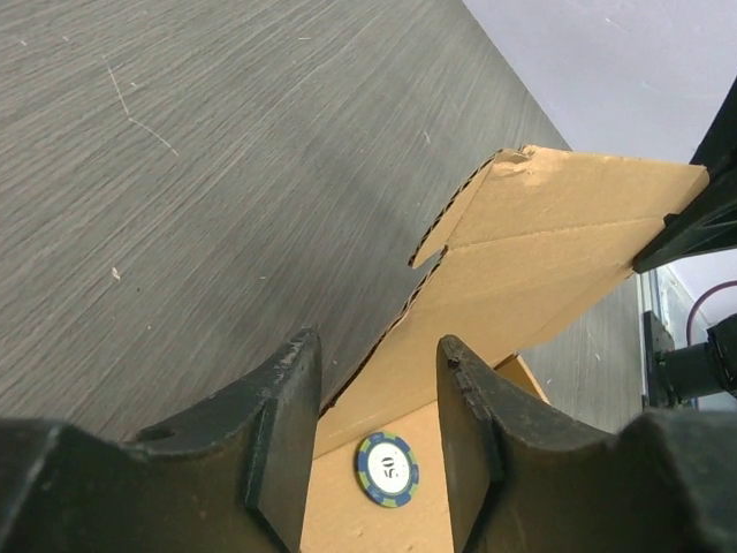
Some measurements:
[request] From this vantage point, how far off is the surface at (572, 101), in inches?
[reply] 28.7 inches
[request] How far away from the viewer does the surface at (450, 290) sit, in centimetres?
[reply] 17.1 centimetres
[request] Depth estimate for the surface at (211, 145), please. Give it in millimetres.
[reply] 289 millimetres
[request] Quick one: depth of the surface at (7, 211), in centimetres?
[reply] 20.5 centimetres
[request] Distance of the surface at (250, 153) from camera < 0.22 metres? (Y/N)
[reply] N
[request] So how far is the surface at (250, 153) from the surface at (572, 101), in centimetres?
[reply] 59.5 centimetres
